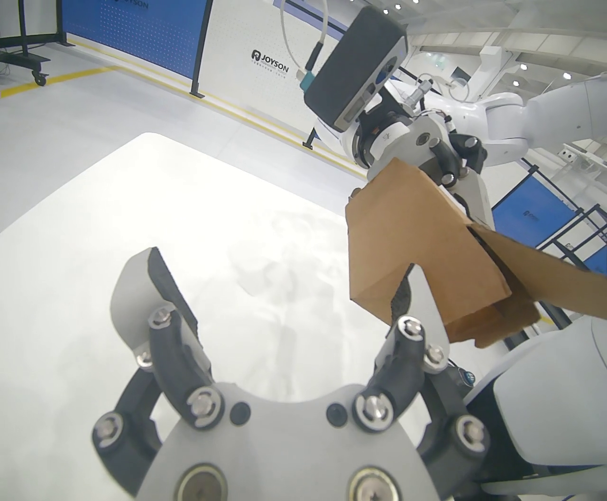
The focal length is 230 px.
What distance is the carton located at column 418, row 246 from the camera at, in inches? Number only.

4.9

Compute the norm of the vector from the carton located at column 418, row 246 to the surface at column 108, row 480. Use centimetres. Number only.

27.2

